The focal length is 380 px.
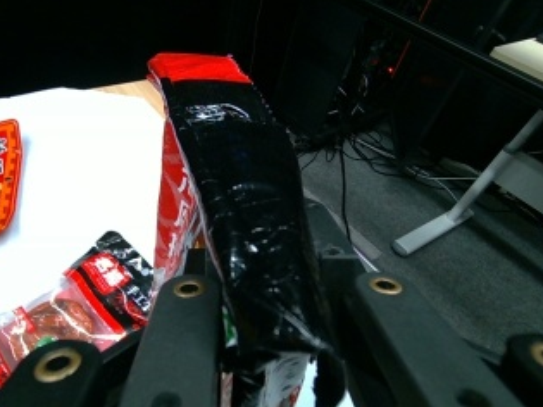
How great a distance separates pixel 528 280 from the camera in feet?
5.142

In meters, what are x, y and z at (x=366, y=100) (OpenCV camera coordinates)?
(0.467, -0.512, 1.922)

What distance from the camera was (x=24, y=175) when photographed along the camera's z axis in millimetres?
417

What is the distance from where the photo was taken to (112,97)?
573mm

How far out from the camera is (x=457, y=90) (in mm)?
1742

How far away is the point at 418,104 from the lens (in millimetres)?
1703

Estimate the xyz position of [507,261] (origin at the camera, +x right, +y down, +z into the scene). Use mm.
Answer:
(953, 235, 1620)

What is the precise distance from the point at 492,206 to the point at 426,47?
1.179 meters

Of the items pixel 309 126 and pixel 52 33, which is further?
pixel 309 126

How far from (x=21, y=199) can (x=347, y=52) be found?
1372mm

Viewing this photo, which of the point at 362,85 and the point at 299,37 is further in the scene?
the point at 362,85

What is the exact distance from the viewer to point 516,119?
65.19 inches

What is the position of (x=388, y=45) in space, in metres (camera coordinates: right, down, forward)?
(0.544, -0.741, 1.813)

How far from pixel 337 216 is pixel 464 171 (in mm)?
819

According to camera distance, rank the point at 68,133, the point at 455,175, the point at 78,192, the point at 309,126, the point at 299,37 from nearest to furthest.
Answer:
the point at 78,192 → the point at 68,133 → the point at 299,37 → the point at 309,126 → the point at 455,175

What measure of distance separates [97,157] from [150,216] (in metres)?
0.124

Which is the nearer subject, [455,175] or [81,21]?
[81,21]

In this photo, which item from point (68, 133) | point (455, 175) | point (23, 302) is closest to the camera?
point (23, 302)

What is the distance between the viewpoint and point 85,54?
1.225 m

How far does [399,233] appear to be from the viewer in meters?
1.568

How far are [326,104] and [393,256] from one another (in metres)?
0.689

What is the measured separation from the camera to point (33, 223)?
0.375 m

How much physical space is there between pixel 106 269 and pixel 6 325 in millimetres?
92
